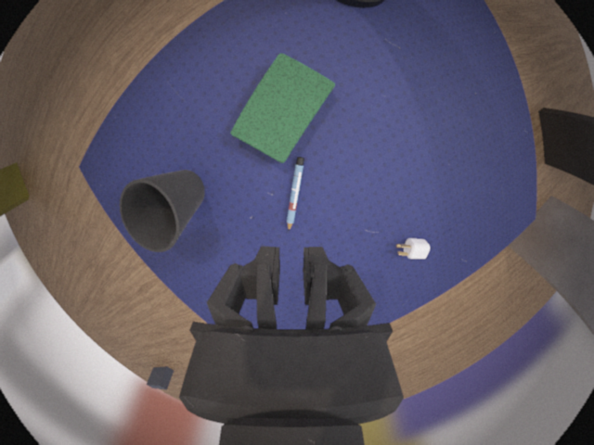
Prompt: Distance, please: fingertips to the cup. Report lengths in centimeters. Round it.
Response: 19cm

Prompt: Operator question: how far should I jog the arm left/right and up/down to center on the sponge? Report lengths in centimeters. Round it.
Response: 1cm left, 10cm up

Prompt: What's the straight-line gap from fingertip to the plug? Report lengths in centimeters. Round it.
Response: 21cm

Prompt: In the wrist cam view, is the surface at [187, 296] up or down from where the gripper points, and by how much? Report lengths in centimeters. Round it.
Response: 19cm down

